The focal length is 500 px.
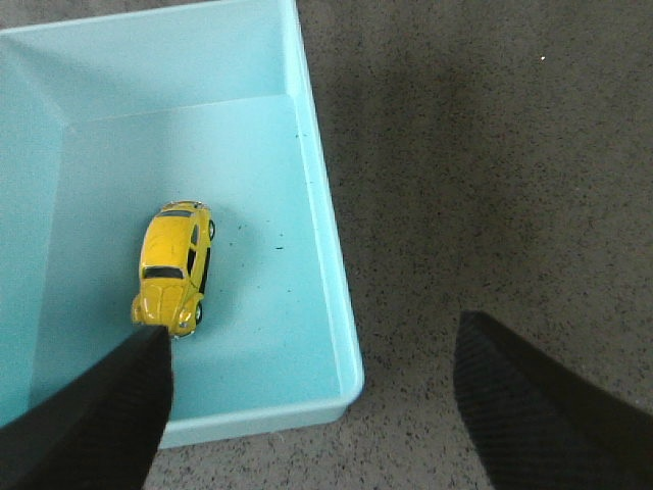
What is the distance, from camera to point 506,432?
0.088 metres

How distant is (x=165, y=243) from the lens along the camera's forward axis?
0.359 metres

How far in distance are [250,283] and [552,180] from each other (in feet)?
0.866

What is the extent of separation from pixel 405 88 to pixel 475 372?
1.357 feet

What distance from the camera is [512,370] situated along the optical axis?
0.281 feet

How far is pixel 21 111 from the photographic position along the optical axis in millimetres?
397

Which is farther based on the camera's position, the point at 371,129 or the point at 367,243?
the point at 371,129

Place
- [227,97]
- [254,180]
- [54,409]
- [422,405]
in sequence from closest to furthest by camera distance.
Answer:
[54,409] → [422,405] → [254,180] → [227,97]

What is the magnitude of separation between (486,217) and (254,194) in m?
0.193

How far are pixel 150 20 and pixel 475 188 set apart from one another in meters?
0.293

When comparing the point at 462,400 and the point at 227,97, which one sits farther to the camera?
the point at 227,97

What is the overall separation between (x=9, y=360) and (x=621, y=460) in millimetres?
382

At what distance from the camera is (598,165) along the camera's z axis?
42.7 cm

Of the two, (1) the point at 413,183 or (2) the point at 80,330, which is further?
(1) the point at 413,183

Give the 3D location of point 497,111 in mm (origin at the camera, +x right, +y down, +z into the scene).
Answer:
(156, -101, 461)

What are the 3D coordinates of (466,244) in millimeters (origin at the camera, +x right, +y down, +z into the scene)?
(111, 17, 397)

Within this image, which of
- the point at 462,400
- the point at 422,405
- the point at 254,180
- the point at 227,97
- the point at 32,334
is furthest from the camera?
the point at 227,97

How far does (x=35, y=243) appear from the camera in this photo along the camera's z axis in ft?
1.284

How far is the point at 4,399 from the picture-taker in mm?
331

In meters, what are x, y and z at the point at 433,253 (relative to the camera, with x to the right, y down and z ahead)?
(0.083, 0.025, 0.394)

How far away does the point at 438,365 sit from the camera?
13.81 inches

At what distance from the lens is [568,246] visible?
39.2 cm

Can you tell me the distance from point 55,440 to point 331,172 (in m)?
0.378
